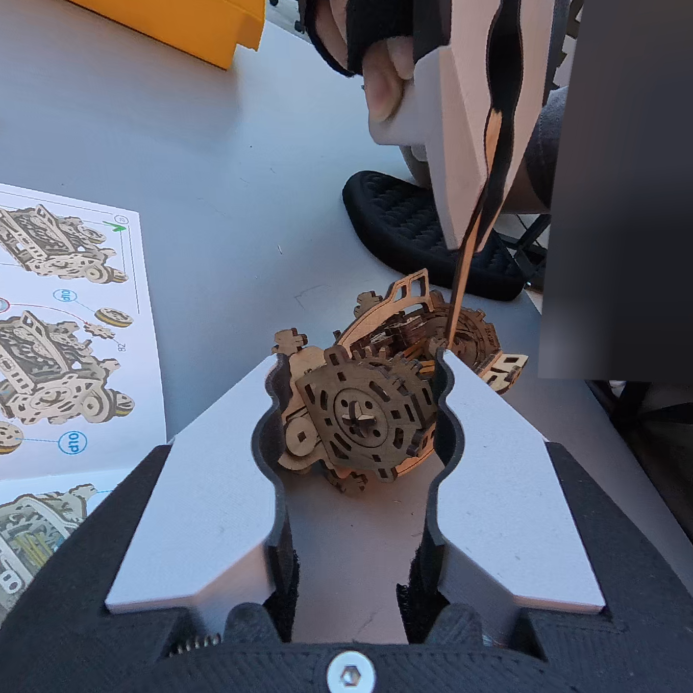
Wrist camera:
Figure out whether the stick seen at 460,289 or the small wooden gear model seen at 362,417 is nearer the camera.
The small wooden gear model
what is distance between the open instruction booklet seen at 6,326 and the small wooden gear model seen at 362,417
136 millimetres
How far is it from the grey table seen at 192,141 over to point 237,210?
74 millimetres
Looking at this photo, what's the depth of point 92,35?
348 millimetres
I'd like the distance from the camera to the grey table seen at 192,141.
315 millimetres
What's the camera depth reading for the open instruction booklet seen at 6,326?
160 millimetres
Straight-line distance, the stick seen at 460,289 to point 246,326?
110 millimetres
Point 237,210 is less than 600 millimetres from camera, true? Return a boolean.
True
